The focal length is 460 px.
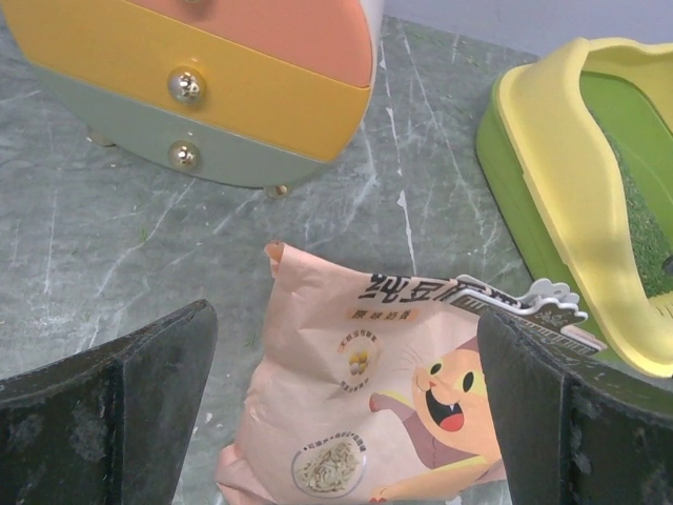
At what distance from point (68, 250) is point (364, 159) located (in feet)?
0.946

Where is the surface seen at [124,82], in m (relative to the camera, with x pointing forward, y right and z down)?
(0.314, -0.142, -0.115)

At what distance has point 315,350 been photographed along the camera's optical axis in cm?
25.6

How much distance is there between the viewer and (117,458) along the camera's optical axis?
93 millimetres

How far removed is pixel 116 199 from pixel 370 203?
0.769 ft

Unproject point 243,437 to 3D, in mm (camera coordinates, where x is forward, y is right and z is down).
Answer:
(314, -63, 127)

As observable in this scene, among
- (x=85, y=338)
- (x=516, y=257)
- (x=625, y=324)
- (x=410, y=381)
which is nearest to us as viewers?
(x=410, y=381)

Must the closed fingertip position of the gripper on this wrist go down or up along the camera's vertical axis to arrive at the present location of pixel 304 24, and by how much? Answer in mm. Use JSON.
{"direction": "up", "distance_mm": 145}

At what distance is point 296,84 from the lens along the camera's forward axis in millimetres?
292

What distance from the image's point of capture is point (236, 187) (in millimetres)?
433

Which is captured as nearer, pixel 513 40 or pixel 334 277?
pixel 334 277

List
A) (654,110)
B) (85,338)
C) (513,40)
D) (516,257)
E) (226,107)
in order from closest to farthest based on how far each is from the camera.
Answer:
(226,107), (85,338), (516,257), (654,110), (513,40)

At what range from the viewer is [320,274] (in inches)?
9.29

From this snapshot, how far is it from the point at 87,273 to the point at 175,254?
0.065m

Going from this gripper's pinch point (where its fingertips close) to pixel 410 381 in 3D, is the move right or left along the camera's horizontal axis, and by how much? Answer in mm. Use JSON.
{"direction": "right", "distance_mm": 46}

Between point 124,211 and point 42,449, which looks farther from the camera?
point 124,211

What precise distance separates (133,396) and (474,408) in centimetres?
24.5

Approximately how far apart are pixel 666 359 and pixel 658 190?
0.292 m

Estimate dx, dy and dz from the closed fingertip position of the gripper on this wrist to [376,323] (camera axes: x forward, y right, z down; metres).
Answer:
(0.127, 0.022, 0.025)

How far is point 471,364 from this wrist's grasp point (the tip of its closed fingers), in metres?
0.181

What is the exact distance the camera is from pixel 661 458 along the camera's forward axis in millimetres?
54

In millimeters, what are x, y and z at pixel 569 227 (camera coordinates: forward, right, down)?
(416, 222, -24)

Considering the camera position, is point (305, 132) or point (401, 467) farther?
point (305, 132)

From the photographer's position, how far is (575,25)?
63.4cm

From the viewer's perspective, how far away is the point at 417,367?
0.293m

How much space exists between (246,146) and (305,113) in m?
0.064

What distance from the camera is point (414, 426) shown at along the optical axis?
295 millimetres
